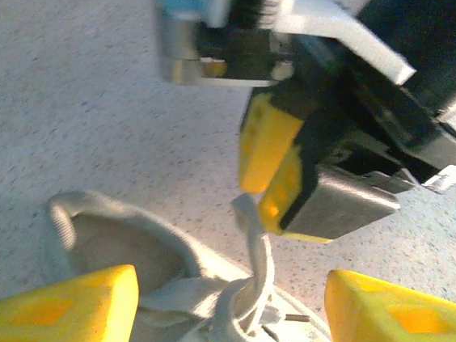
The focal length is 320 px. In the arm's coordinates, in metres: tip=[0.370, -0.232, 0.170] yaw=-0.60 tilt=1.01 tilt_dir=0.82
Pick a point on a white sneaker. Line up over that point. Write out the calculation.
White sneaker: pixel (208, 314)
Going straight down, the gripper lands at: (200, 309)
Error right in the image: about 0.004 m
Error up in the image: about -0.002 m
Image right, in the arm's axes = (cos(yaw), sin(yaw)) = (cos(-0.60), sin(-0.60)) = (0.825, -0.565)
Image up, in the arm's axes = (-sin(yaw), cos(yaw)) = (0.565, 0.825)
Move = error right * image right + error up * image up = 0.004 * (0.825, -0.565) + (-0.002) * (0.565, 0.825) = (0.002, -0.004) m
New position = tip + move = (0.370, -0.232) + (0.002, -0.004) = (0.372, -0.236) m
Length of the move = sqrt(0.002^2 + (-0.004)^2) = 0.004 m
Already lined up (within 0.02 m)? 0.004 < 0.02, so yes
